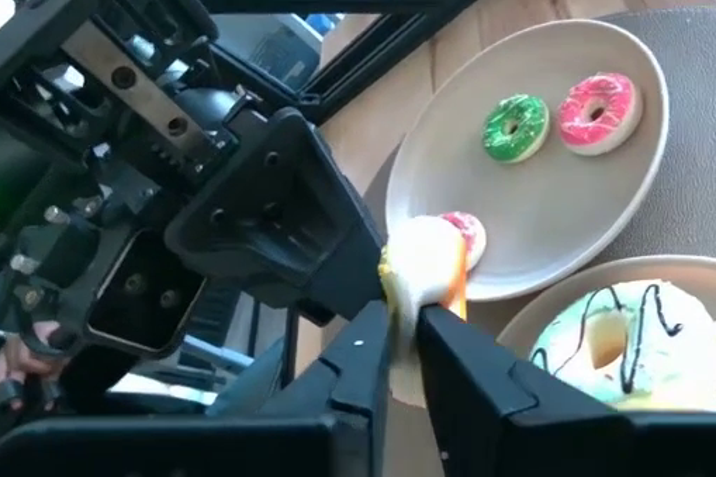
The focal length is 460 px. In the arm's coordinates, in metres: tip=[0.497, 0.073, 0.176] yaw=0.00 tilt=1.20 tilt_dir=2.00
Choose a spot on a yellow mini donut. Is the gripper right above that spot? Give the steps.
Yellow mini donut: at (422, 256)
Spot straight below the gripper: (672, 442)
Offset right in the picture ≈ 0.005 m (as if seen from straight overhead; perspective puts the point's pixel left of the landing spot)
Offset up in the picture ≈ 0.016 m
Picture right, in the arm's axes = (cos(yaw), sin(yaw)) = (cos(0.00), sin(0.00)) = (1.000, 0.000)
Picture up, in the arm's axes = (-sin(yaw), cos(yaw)) = (0.000, 1.000)
Move = offset right × picture right + offset up × picture up = 0.005 × (1.000, 0.000) + 0.016 × (0.000, 1.000) = (0.005, 0.016) m
Target = tip + move = (0.497, 0.073) + (0.005, 0.016) = (0.502, 0.089) m
Length of the move = √(0.005² + 0.016²) = 0.017 m
Lined up (within 0.02 m)? 0.017 < 0.02, so yes
